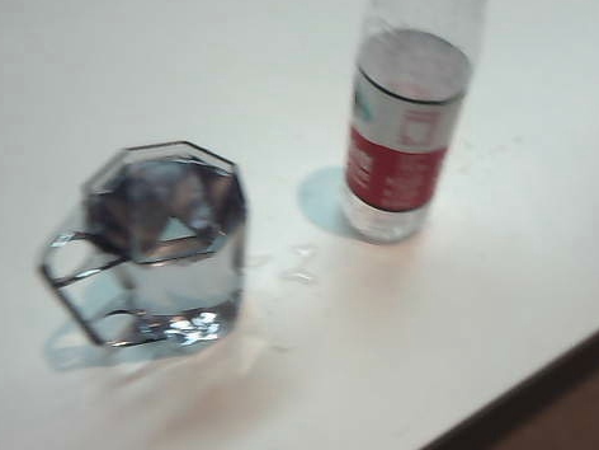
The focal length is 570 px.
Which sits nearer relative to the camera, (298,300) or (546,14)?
(298,300)

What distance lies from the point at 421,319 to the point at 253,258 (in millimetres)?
120

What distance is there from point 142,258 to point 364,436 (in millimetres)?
160

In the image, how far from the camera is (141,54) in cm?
52.5

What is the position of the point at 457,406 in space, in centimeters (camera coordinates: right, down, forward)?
(9.3, 10.7, 33.5)

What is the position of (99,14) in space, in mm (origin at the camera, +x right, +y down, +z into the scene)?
(-187, -196, 557)

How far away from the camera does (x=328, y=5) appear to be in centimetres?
58.6

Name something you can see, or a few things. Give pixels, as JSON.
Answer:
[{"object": "mug", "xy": [155, 248]}]

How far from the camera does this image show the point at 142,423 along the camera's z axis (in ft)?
1.056

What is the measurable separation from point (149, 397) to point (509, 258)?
0.844ft

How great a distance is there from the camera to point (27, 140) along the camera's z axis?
454mm

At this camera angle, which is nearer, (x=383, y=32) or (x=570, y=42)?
(x=383, y=32)

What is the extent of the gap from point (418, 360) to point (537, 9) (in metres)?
0.432

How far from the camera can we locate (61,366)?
34.2 centimetres

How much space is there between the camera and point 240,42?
544mm

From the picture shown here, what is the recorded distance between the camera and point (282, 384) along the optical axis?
1.114 ft

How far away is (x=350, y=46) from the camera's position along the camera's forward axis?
1.798 ft

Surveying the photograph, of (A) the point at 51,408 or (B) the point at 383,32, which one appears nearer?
(B) the point at 383,32
